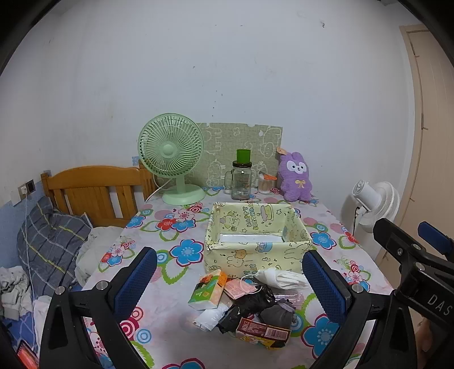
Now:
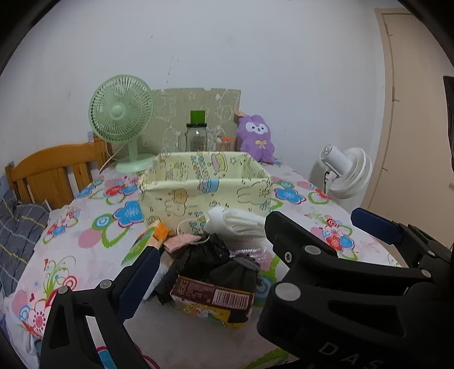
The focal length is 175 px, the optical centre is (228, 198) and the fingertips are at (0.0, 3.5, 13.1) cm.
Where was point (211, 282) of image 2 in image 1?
[263, 322]
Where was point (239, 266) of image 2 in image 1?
[282, 309]
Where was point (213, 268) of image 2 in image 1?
[263, 309]
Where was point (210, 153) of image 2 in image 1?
[259, 204]
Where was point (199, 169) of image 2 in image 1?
[249, 218]
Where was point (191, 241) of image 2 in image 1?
[250, 292]
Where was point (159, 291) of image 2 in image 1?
[224, 325]
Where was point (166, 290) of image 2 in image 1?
[230, 326]
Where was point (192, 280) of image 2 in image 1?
[252, 320]
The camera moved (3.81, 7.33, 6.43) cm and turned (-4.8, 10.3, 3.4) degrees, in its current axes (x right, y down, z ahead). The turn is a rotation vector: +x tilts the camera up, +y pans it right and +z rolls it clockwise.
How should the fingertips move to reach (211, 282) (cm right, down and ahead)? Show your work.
Same point in image 1: (263, 322)
Lens distortion: too large to triangulate
Depth ~ 17.4 cm
Right of the camera ~ -1.9 cm
Down from the camera ~ 9.2 cm
Offset = (right, down, depth) - fingertips = (-1.9, 9.2, 17.4) - (0.0, 3.5, 13.1) = (-1.9, 5.7, 4.3) cm
Is that point where the fingertips would close? no
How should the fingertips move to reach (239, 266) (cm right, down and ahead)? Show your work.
Same point in image 1: (282, 309)
Lens distortion: too large to triangulate
Depth ~ 18.5 cm
Right of the camera ~ 1.2 cm
Down from the camera ~ 7.6 cm
Offset = (right, down, depth) - fingertips = (1.2, 7.6, 18.5) - (0.0, 3.5, 13.1) = (1.2, 4.1, 5.4) cm
Is that point where the fingertips would close? no
